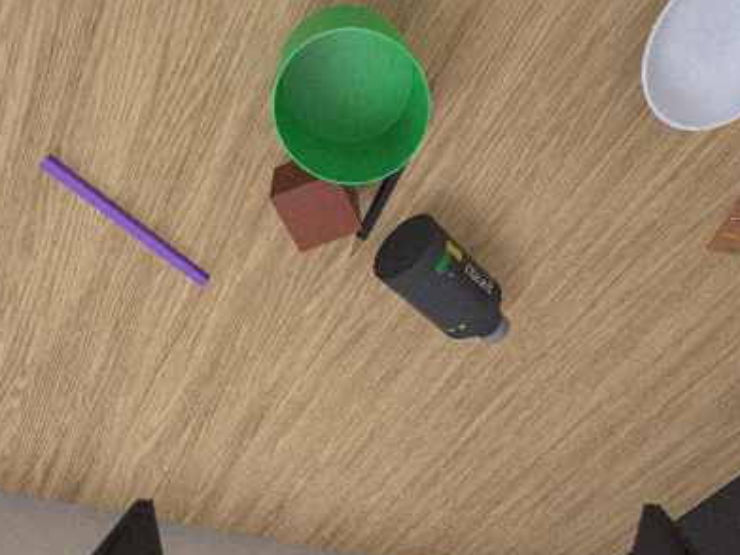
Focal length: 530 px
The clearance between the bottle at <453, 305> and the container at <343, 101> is 6.7 cm.
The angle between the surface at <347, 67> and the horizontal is 0 deg.
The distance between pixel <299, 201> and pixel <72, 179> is 16.3 cm.
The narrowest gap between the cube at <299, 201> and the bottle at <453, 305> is 4.1 cm.
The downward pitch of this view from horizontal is 54 deg.
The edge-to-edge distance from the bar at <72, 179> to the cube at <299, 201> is 9.3 cm.
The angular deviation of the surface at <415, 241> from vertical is 0 deg.
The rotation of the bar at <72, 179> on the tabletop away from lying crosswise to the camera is 51 deg.
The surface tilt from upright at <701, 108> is 37 deg.
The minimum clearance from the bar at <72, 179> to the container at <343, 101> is 14.5 cm.
